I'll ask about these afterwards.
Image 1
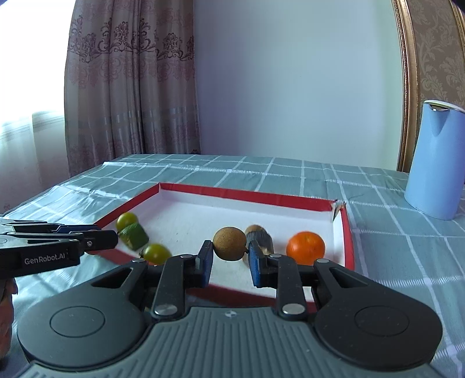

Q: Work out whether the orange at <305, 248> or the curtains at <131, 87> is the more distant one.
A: the curtains
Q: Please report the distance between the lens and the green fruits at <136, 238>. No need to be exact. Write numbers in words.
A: ten inches
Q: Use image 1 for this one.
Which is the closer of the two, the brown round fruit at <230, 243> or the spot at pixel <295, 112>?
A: the brown round fruit at <230, 243>
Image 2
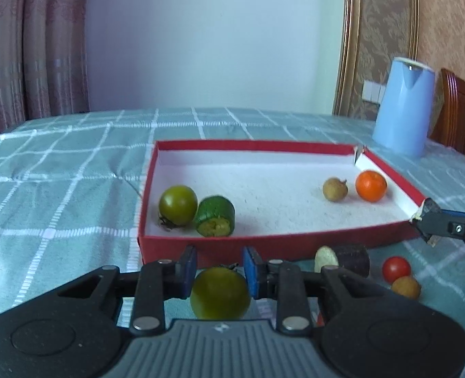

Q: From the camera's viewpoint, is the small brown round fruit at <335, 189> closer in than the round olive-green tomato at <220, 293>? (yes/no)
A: no
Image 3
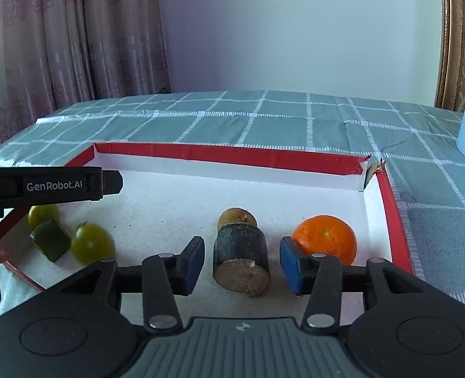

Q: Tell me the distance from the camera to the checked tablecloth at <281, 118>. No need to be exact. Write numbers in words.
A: sixteen inches
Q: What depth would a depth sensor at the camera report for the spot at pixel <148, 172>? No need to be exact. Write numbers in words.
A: twelve inches
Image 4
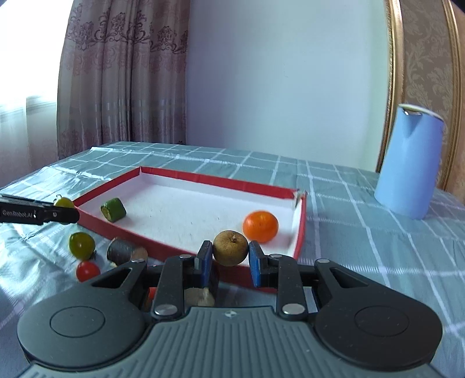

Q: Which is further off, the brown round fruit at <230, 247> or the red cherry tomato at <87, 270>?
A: the red cherry tomato
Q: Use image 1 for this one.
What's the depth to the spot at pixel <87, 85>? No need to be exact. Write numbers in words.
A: thirty-one inches
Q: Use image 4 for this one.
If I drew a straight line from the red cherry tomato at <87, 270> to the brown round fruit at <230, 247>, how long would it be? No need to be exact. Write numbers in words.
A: six inches
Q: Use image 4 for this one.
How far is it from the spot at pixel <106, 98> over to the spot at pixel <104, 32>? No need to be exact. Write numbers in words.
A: fifteen inches
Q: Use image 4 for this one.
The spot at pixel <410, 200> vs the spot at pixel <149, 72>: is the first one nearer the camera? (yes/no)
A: yes
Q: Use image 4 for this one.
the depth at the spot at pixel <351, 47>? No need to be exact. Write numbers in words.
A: thirty inches
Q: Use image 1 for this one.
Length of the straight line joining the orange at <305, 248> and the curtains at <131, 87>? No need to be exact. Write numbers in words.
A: forty-three inches
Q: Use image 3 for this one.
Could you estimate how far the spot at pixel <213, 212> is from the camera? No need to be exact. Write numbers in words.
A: nine inches
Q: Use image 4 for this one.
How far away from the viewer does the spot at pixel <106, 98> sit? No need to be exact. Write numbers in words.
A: thirty-four inches
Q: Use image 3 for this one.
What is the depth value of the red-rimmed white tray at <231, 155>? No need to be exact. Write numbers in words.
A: ten inches
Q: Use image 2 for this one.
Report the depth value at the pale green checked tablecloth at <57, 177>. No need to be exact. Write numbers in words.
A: eleven inches
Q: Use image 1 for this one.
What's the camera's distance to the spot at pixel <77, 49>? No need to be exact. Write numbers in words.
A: twenty-five inches
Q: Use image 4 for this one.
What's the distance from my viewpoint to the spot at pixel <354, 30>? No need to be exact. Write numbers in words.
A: twenty-eight inches
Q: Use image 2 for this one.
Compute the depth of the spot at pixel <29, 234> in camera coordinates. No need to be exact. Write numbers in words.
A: seven inches
